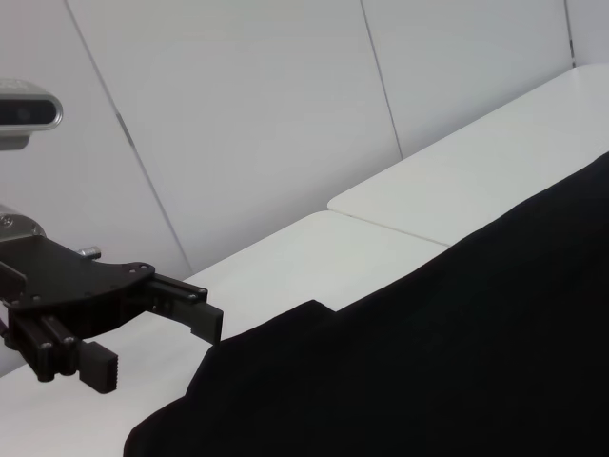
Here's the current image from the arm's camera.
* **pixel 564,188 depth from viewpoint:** 25.5 in
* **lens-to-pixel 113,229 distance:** 31.0 in
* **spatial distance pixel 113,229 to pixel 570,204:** 22.4 in
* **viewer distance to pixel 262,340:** 22.3 in
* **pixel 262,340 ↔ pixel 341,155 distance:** 16.7 in
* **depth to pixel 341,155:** 35.9 in
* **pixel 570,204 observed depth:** 24.1 in
